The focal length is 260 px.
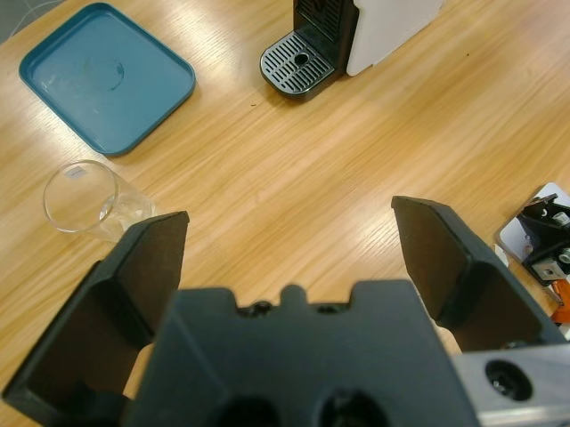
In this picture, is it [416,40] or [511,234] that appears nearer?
[511,234]

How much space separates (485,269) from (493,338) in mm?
18

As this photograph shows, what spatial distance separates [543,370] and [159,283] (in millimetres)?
103

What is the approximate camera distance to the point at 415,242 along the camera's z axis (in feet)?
0.34

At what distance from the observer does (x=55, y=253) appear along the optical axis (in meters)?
0.32

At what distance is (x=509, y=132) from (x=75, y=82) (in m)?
0.60

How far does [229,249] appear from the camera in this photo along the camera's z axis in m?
0.32

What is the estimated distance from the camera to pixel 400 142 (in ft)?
1.14

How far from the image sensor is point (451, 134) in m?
0.35

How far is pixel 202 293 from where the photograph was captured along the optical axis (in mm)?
57

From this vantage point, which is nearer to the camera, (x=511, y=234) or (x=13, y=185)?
(x=511, y=234)

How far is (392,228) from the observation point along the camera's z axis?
32.4cm

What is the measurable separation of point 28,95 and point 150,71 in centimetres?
18.3

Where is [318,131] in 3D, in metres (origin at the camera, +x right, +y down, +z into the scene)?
(0.037, -0.133, 0.352)

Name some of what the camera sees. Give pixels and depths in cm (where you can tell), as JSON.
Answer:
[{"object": "glass tumbler", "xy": [83, 198]}, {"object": "drip grate", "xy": [297, 69], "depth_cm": 34.3}]

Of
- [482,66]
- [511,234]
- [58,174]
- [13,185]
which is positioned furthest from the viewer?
[482,66]

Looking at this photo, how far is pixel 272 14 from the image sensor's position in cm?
39.3

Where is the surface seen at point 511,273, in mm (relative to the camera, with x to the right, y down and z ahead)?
(57, 11, 68)
